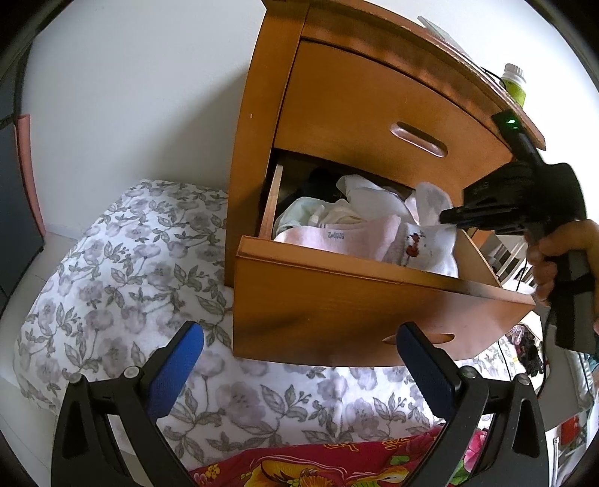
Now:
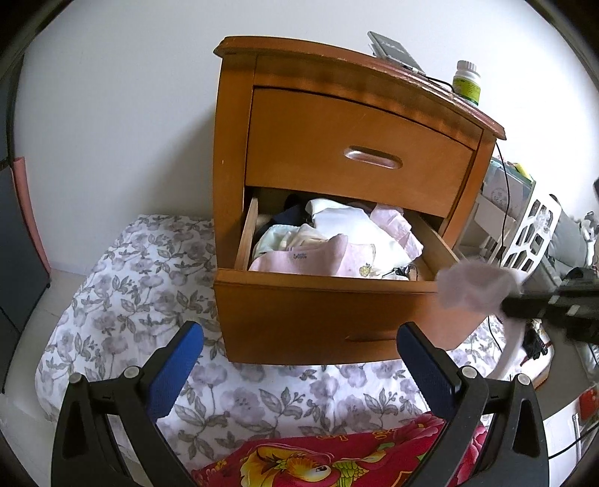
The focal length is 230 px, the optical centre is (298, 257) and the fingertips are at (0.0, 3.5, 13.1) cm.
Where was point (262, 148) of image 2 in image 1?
[300, 107]
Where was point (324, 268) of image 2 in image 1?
[367, 252]
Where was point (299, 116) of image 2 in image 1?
[347, 79]
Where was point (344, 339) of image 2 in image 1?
[380, 341]
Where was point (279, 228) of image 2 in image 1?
[308, 201]
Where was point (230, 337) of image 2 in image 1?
[243, 323]
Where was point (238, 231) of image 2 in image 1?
[257, 200]
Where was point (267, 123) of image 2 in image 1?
[310, 79]
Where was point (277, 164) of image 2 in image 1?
[314, 128]
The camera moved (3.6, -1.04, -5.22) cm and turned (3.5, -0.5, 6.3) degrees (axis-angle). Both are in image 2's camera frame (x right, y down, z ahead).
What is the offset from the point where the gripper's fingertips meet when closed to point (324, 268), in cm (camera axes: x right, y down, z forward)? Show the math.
Same point in image 1: (367, 252)
Lens distortion: small
With the camera's turn undone = (367, 252) rotated by (-3.5, 0.5, -6.3) degrees = (369, 258)
Disparity in x = 369 - 324 = 45 px
Pixels from centre = 369 - 298 = 71 px
Depth = (focal length * move right - pixels from centre * move ahead) / disparity = (230 * 3.6 - 71 * (-5.22)) / 45 = (828 - (-370.62)) / 45 = 1198.62 / 45 = 26.6 cm
Right of the camera = (x - centre x) * depth / focal length = (324 - 298) * 26.6 / 230 = 3.0 cm
Down from the camera = (y - centre y) * depth / focal length = (268 - 257) * 26.6 / 230 = 1.3 cm
Offset = (right, down, depth) - fingertips = (3.0, 1.3, 26.6) - (0.0, 3.5, 13.1) = (3.0, -2.2, 13.5) cm
Would the fingertips close on that exact spot? no
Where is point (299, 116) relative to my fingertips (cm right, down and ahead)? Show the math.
Same point in image 1: (347, 79)
Lens distortion: too large to triangulate
Estimated depth ≈ 26.7 cm
Right of the camera ≈ 0.1 cm
Down from the camera ≈ -18.9 cm
Offset = (right, down, depth) - fingertips = (0.1, -18.9, 26.7) - (0.0, 3.5, 13.1) = (0.1, -22.4, 13.6) cm
Would the fingertips close on that exact spot? no
